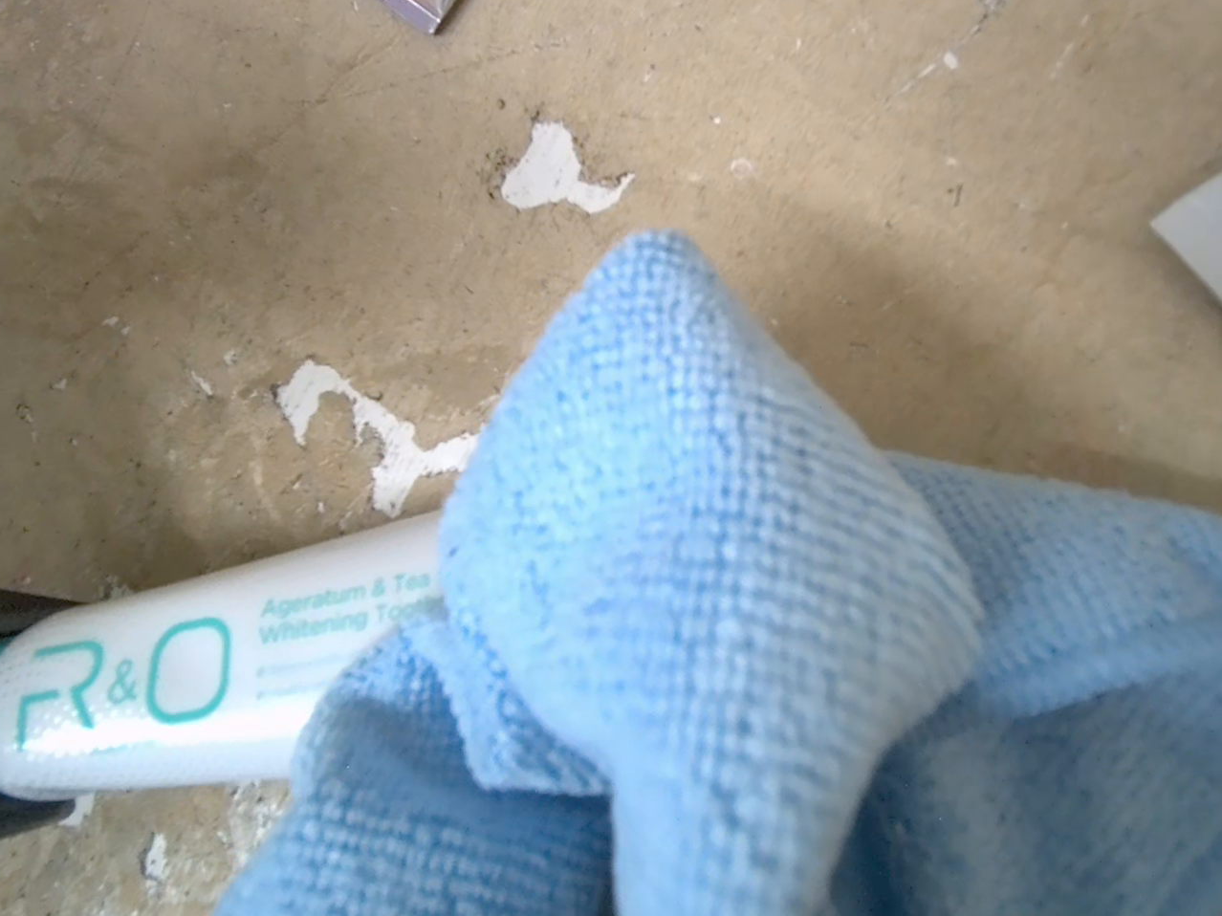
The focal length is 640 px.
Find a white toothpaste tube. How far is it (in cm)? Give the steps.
Pixel: (163, 687)
Endpoints: (150, 590), (201, 783)
Apparent size = sqrt((201 - 150)^2 + (783 - 590)^2) = 200 px
True size ≈ 3.3 cm
Depth = focal length * true size / apparent size = 640 * 3.3 / 200 = 10.6 cm
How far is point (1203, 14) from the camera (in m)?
0.12
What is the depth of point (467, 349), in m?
0.14
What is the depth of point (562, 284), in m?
0.14
